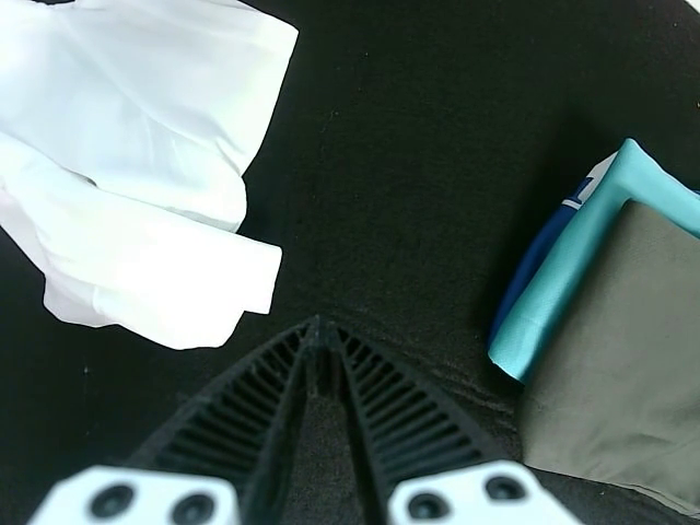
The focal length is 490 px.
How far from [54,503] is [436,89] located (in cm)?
28.6

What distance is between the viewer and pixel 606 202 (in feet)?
0.872

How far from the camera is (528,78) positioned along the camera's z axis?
1.025ft

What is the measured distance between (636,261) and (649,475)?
0.127 meters

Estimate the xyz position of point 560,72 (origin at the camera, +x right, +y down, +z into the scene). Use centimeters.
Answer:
(12.6, -12.1, 31.6)

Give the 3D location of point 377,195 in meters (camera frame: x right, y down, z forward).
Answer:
(0.009, -0.041, 0.297)

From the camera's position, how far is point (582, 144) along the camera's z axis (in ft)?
1.043

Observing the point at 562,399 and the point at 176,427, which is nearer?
the point at 176,427

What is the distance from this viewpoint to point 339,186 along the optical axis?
0.293 m

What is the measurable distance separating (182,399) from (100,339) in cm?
5.6

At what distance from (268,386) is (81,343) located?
8.43 inches

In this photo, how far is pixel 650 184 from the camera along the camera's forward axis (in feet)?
0.871

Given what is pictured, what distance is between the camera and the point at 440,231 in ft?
0.995

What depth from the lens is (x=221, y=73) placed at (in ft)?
0.867

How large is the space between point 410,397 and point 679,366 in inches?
9.21

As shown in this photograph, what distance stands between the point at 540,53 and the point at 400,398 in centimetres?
28.6

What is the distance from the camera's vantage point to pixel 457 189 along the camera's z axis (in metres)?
0.305

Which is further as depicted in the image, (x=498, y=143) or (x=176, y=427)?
(x=498, y=143)

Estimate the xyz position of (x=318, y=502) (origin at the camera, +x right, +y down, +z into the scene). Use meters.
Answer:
(-0.026, 0.141, 0.292)

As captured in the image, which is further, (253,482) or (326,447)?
(326,447)

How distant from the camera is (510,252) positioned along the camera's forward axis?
12.22 inches
